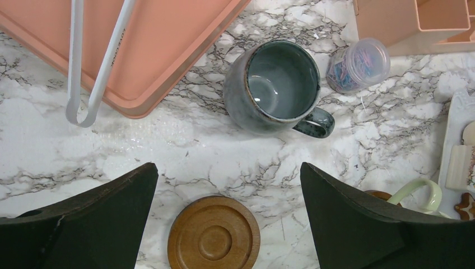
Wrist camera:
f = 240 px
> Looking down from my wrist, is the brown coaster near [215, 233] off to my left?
Yep.
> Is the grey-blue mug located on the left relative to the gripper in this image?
Nope.
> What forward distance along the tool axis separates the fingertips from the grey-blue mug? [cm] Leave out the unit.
16.6
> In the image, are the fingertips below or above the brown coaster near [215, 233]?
Above.
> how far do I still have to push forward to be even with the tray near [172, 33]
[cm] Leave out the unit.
18.5
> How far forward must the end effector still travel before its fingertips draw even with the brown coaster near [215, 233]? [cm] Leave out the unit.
1.6
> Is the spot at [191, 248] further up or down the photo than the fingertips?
Down.
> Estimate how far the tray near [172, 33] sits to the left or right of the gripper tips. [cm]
6.8 to the left
